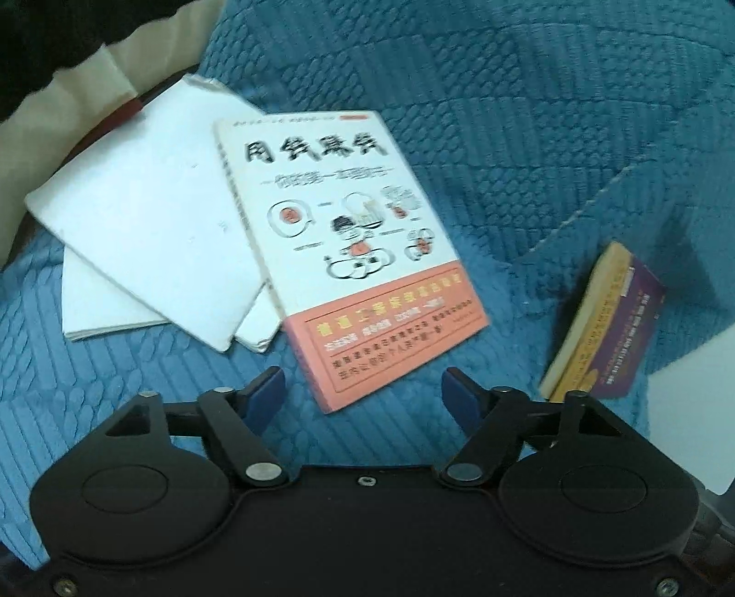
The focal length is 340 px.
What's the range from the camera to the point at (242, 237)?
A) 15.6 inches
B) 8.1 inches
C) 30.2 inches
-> B
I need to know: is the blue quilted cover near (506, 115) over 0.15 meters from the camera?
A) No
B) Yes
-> B
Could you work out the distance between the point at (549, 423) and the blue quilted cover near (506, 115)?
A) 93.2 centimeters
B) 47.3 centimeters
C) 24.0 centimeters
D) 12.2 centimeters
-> C
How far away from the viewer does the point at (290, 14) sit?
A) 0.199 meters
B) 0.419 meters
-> A
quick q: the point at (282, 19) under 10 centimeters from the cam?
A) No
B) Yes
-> A
